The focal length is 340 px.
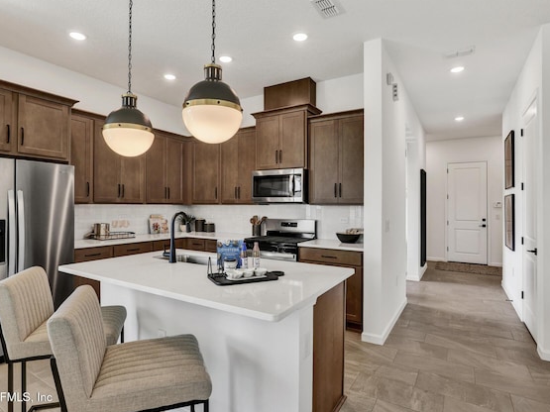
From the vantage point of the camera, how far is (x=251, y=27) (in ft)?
9.96

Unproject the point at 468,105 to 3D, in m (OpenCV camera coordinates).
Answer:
(3.01, -1.57, 5.43)

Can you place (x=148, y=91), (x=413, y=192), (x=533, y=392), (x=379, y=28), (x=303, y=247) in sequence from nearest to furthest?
(x=533, y=392) → (x=379, y=28) → (x=303, y=247) → (x=148, y=91) → (x=413, y=192)

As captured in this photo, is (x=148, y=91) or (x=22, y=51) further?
(x=148, y=91)

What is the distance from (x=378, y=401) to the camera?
92.5 inches

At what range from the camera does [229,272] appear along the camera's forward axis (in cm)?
192

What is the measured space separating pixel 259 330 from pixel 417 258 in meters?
5.06

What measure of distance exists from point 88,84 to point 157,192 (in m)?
1.62

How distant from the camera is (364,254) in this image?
135 inches

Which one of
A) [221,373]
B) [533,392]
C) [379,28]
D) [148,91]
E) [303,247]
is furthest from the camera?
[148,91]

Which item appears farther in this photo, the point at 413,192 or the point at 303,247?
the point at 413,192

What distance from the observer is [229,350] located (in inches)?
74.7

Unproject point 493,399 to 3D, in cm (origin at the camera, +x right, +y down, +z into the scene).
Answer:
(150, 134, 242)

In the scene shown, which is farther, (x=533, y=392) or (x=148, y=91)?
(x=148, y=91)

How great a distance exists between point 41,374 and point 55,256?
1.04 metres

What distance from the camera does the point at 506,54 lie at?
3651 mm

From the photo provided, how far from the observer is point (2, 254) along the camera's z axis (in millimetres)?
2770

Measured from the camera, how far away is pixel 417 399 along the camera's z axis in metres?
2.39

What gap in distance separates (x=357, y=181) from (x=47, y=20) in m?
3.36

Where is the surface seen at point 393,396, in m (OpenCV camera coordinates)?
(0.83, 1.33, 2.42)

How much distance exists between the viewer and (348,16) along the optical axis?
2.87m

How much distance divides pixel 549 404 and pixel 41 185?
4.30 m

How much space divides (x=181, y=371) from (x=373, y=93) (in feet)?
9.72
